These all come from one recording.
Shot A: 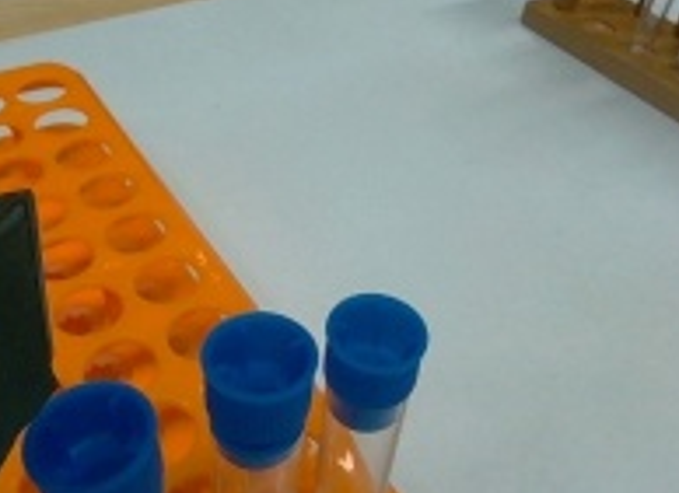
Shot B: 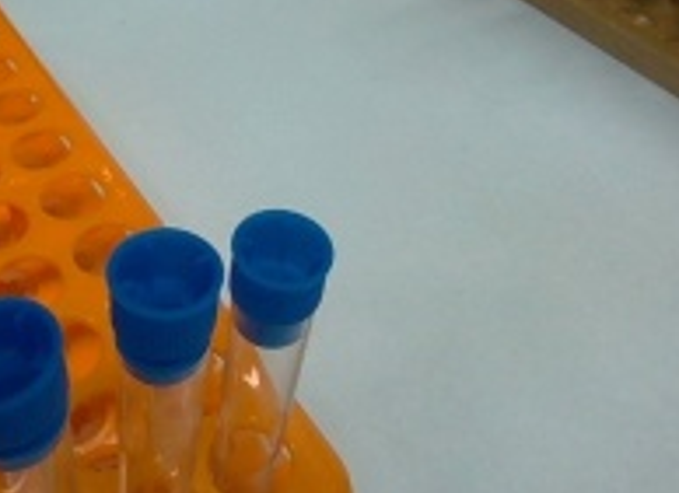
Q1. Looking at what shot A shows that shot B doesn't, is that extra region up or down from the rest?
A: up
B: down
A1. A

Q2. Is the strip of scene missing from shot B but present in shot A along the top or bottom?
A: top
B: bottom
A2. A

